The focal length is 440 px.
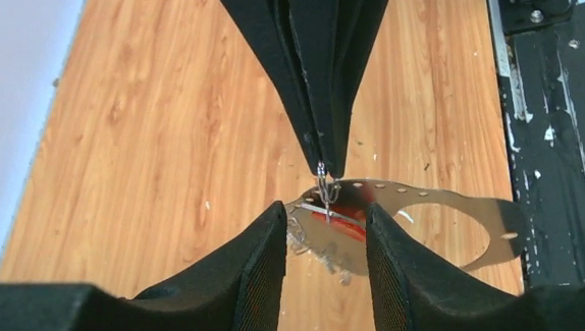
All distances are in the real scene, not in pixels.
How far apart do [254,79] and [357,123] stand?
173mm

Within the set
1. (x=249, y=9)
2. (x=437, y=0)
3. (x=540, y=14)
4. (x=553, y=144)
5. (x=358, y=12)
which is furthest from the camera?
(x=437, y=0)

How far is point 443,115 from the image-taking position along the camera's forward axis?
0.471 m

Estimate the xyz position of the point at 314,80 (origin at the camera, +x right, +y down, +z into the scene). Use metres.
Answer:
(0.007, -0.027, 0.137)

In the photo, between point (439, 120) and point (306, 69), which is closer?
point (306, 69)

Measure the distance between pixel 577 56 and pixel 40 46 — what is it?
832 millimetres

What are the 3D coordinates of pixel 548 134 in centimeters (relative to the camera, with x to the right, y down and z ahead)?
(25.5, -3.0, 41.7)

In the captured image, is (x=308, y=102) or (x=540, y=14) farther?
(x=540, y=14)

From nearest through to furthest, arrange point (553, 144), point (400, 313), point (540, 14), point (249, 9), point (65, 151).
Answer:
point (400, 313), point (249, 9), point (553, 144), point (540, 14), point (65, 151)

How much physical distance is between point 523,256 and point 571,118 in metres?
0.146

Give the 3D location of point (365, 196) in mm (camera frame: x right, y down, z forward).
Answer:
(28, 12, 169)

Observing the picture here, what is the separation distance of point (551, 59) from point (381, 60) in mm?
188

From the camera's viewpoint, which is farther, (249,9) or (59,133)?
(59,133)

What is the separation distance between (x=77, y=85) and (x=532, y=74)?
702 mm

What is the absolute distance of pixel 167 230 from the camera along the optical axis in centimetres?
57.4

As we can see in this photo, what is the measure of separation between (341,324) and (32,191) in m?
0.546

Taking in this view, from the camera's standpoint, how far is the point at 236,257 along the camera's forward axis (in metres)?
0.097

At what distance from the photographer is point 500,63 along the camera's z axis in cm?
46.6

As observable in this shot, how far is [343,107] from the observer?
160 millimetres

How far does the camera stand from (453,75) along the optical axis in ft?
1.588

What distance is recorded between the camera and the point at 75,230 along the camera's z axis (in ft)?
2.103

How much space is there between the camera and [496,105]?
17.75 inches

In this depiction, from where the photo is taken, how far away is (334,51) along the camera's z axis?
145 mm
